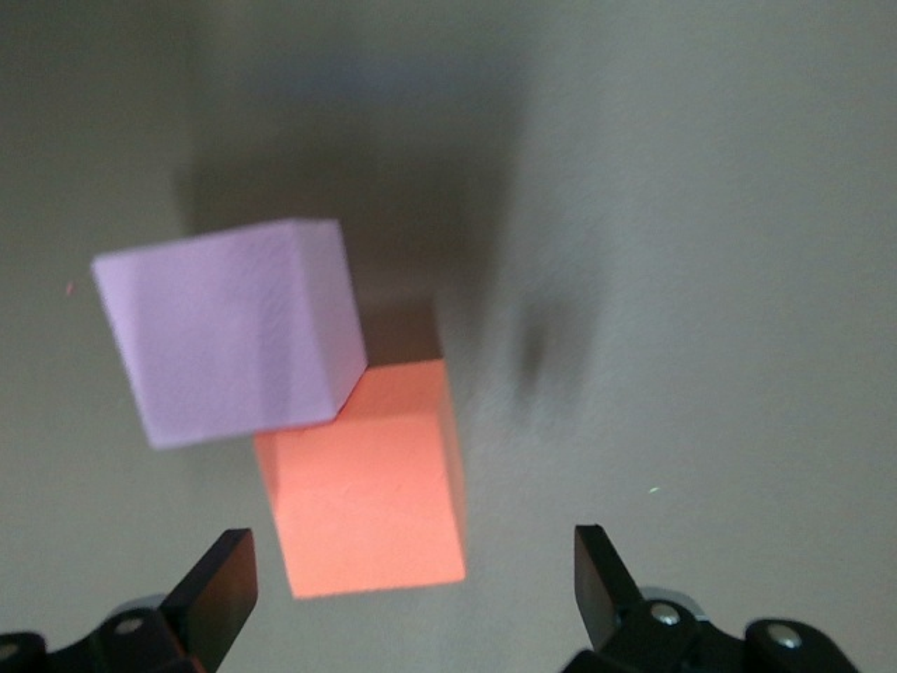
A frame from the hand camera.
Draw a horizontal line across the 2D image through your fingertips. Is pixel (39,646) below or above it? Pixel (39,646) appears below the fingertips in the 2D image.
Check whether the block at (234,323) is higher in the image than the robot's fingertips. Yes.
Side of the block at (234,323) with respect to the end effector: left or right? Left, that's it.
